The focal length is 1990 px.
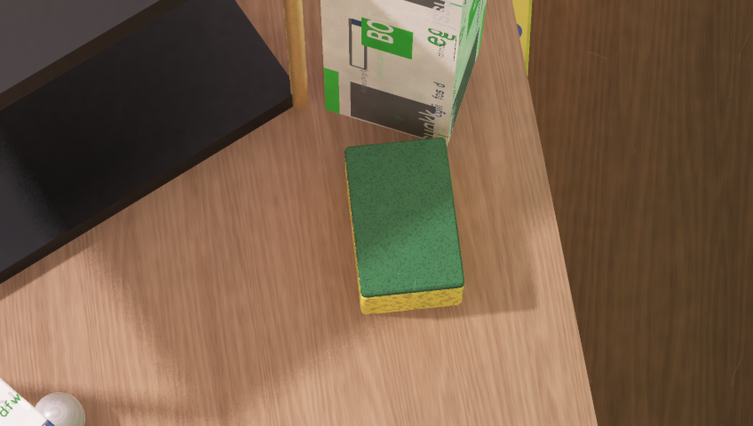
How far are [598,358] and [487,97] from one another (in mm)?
616

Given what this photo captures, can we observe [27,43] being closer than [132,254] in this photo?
Yes

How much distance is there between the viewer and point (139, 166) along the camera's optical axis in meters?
1.131

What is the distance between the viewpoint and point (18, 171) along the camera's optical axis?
3.705 feet

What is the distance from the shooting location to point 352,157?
1.109m

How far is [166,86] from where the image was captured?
1.147 meters

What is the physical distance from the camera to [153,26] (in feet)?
3.806

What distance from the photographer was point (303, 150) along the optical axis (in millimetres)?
1152

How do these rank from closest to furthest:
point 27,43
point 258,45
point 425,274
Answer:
point 27,43 < point 425,274 < point 258,45

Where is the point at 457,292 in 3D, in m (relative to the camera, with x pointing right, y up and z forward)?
(0.045, -0.044, 1.097)

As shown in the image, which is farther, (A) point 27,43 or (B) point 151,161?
(B) point 151,161

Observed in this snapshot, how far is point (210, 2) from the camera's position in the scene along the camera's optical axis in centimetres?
116.6

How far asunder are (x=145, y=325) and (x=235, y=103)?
5.42 inches

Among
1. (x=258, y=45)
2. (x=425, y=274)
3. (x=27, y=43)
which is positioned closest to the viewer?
(x=27, y=43)

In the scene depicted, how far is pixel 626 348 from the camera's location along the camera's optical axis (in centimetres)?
173.8

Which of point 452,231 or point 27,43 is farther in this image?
point 452,231

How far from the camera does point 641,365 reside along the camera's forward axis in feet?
5.686

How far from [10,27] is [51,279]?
22.5 cm

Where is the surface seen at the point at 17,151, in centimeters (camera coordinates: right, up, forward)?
(-20.4, 3.5, 113.3)

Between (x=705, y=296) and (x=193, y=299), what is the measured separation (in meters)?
0.745

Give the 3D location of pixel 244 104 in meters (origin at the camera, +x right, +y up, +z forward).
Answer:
(-0.076, 0.062, 1.144)

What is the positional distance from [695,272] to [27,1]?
0.946 metres

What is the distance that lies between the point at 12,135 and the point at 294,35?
0.611 feet
